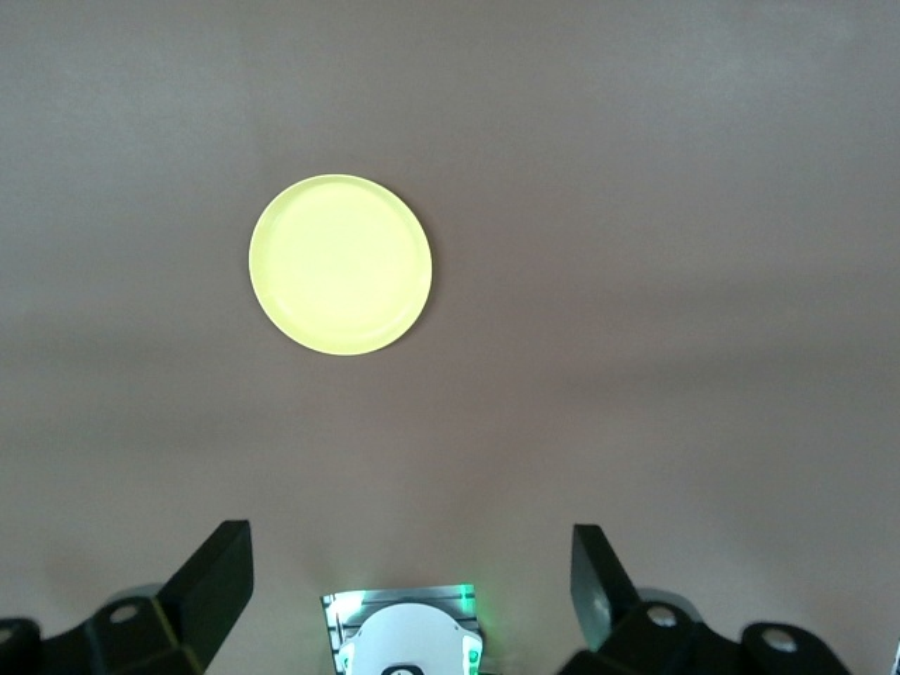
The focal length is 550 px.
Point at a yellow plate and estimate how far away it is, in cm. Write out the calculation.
Location: (339, 249)
Opposite edges: (249, 264), (431, 264)
Apparent size = 431 - 249 = 182 px
Actual size ≈ 18.5 cm
Distance from the camera = focal length · actual size / apparent size = 550 · 18.5 / 182 = 55.9 cm
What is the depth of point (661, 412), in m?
0.625
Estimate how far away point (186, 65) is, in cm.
51.2
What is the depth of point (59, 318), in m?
0.583
